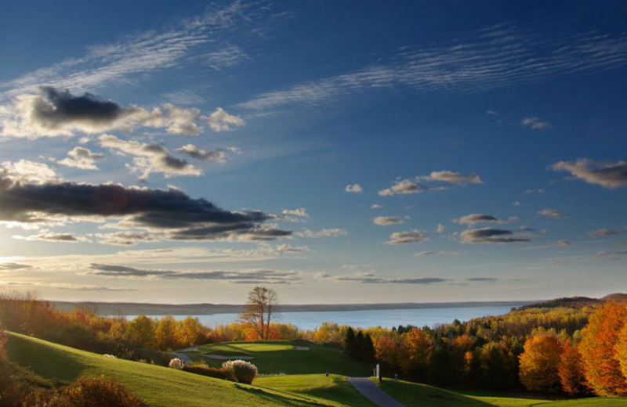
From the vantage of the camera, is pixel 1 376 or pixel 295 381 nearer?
pixel 1 376

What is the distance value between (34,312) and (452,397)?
201 feet

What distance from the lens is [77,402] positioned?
1955 centimetres

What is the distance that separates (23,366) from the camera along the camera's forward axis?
25344mm

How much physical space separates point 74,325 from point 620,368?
72396 mm

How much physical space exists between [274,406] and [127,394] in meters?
10.2

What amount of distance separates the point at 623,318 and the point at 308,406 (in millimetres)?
57163

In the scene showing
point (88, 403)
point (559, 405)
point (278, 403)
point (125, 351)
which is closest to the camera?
point (88, 403)

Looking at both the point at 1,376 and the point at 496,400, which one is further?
the point at 496,400

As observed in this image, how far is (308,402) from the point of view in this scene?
34.6 m

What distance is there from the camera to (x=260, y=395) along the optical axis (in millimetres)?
32531

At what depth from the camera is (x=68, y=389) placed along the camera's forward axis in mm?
20844

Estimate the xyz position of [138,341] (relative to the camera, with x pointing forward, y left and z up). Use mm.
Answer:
(78062, 27312, -21569)

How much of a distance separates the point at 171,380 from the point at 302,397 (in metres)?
12.5

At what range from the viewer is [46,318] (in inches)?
3007

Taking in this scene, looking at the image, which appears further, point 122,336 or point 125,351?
point 122,336

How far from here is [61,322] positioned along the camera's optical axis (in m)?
74.1

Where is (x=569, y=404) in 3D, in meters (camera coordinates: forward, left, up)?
(49.88, -25.49, -20.03)

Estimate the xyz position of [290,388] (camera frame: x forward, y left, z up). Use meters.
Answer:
(47.78, 2.21, -17.69)

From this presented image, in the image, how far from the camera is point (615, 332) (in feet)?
229

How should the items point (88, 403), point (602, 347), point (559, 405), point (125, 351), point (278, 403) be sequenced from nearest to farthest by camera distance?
1. point (88, 403)
2. point (278, 403)
3. point (559, 405)
4. point (125, 351)
5. point (602, 347)

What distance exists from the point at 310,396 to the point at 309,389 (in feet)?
14.6

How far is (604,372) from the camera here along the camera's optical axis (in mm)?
70562
